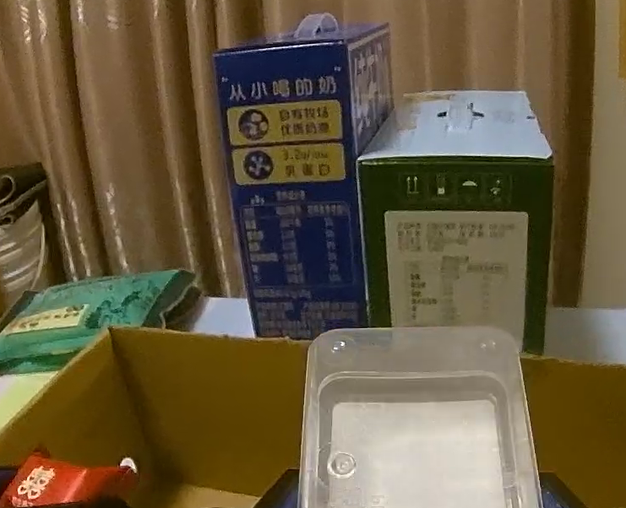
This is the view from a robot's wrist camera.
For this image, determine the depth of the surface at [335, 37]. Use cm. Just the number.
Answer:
39.3
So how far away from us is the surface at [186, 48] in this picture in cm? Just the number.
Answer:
142.8
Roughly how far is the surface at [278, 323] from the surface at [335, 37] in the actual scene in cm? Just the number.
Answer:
21.0
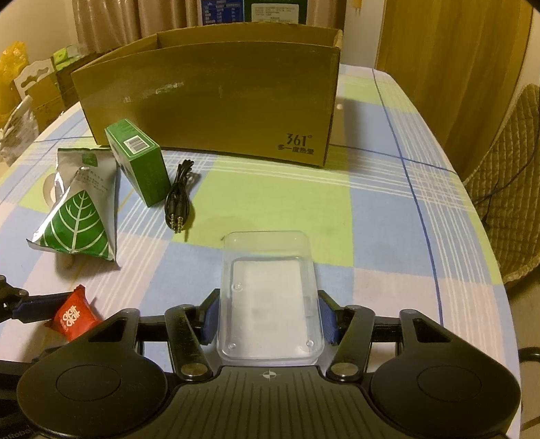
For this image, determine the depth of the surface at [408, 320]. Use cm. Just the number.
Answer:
7.6
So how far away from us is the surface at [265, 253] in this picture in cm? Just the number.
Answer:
16.4
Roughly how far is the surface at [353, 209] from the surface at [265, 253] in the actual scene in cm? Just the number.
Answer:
10.5
